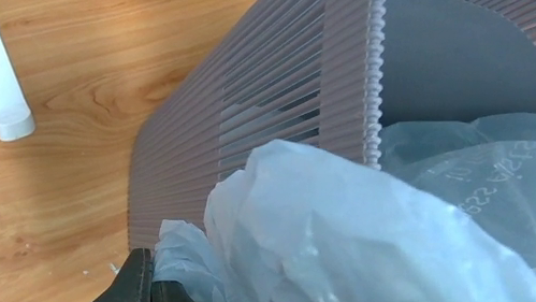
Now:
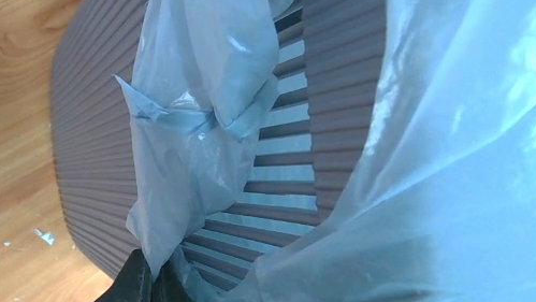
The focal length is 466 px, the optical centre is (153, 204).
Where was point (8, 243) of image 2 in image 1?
[86, 272]
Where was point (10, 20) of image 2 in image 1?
[119, 90]
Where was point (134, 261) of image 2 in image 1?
on the gripper
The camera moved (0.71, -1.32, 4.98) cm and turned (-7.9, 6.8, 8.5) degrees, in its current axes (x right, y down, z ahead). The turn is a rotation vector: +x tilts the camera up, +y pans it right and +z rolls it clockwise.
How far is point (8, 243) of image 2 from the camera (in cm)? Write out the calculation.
In image 1: (86, 272)
Lens distortion: small
Without the rotation = (86, 272) rotated by (7.9, -6.8, -8.5) degrees = (36, 222)
Shift in x = 36 - 8 = 28 px
Pixels from centre = 36 - 153 = -117 px
Depth = (focal length · move right - pixels from centre · move ahead) / shift = (466 · 0.71 - (-117) · 4.98) / 28 = (330.86 - (-582.66)) / 28 = 913.52 / 28 = 32.6 cm
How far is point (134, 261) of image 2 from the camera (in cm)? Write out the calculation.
In image 1: it moves with the camera, so can't triangulate
Depth ≈ 12.8 cm
